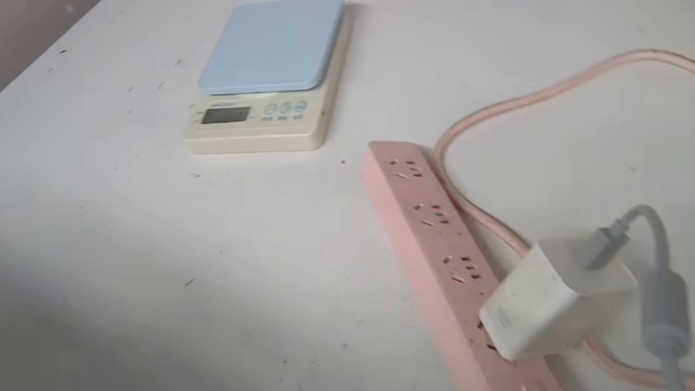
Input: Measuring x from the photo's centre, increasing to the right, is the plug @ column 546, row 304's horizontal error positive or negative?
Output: positive
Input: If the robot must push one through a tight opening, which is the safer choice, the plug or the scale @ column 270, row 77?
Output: the plug
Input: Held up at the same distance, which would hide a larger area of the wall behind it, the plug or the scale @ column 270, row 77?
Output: the scale
